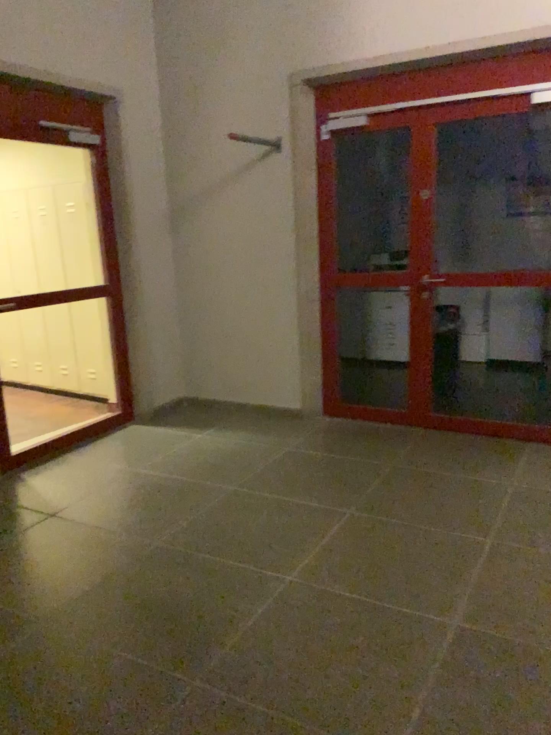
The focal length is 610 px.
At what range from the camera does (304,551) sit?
9.17 ft

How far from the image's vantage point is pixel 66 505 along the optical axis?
3385 millimetres

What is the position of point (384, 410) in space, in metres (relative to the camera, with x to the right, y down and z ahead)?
(0.82, 0.38, 4.57)

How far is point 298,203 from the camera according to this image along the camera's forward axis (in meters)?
4.46

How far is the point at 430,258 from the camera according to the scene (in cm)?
430

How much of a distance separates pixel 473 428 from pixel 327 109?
2.44m

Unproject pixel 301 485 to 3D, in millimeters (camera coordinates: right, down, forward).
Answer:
(155, 720, 3510)

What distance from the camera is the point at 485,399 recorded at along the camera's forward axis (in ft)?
15.7

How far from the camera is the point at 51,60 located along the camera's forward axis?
4082 millimetres

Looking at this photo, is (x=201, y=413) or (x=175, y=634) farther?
(x=201, y=413)

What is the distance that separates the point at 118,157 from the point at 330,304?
1.95 metres

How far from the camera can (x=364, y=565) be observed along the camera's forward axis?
2.65 meters

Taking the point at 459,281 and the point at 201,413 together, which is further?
the point at 201,413

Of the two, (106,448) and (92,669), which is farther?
(106,448)

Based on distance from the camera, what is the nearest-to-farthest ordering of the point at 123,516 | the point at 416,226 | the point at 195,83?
the point at 123,516 → the point at 416,226 → the point at 195,83

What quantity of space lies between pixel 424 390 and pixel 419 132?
175 centimetres

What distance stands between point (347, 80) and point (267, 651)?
354cm

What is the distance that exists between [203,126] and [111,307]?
1.56 metres

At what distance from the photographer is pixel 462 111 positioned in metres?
3.89

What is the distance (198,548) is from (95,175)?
2.98 metres

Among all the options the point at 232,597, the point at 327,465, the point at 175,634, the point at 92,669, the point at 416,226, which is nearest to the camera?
the point at 92,669

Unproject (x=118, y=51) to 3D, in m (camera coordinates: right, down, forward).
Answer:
(-1.18, -2.31, 4.60)

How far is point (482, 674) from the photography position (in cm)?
199
